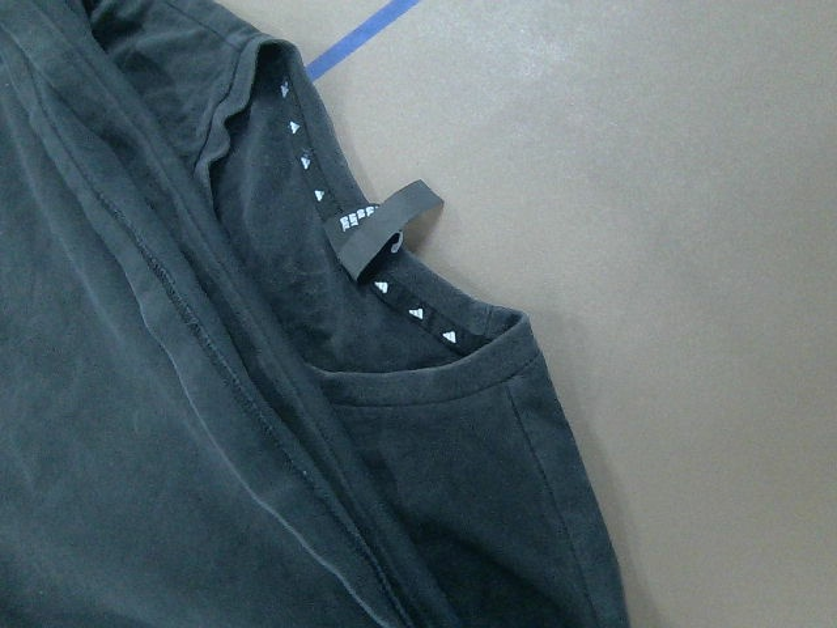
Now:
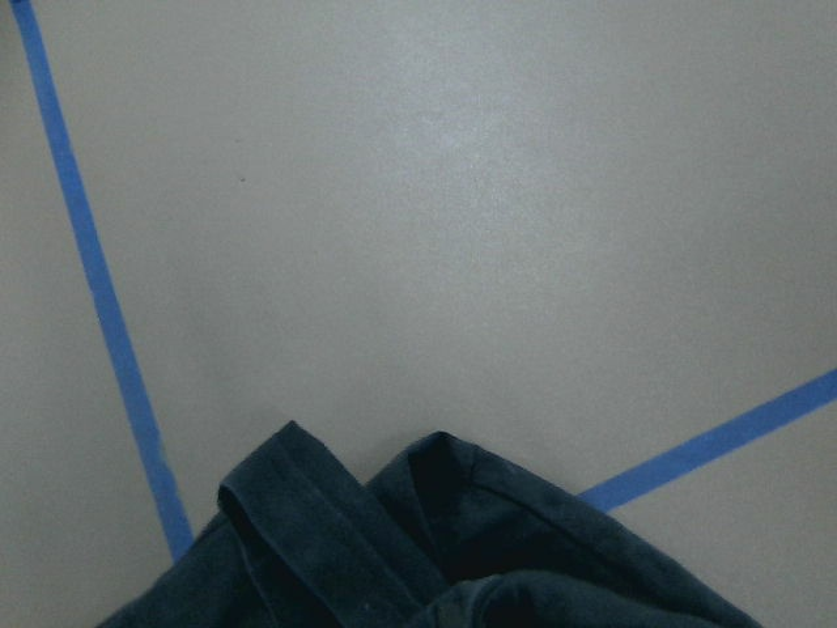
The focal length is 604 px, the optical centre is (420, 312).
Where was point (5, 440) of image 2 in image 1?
out of view
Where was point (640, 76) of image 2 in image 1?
out of view
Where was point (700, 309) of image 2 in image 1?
out of view
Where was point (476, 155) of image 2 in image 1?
out of view
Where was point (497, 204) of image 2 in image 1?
out of view
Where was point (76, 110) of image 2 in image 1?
out of view
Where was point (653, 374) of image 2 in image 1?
out of view
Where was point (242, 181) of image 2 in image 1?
out of view
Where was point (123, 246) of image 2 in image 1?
out of view
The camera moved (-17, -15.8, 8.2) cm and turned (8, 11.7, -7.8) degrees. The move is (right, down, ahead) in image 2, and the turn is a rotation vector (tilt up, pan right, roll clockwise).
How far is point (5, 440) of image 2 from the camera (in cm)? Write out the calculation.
Match in image 1: out of view, so can't triangulate
Estimated depth ≈ 24.3 cm
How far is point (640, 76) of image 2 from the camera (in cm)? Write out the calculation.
Match in image 1: out of view, so can't triangulate
Estimated depth ≈ 27.5 cm
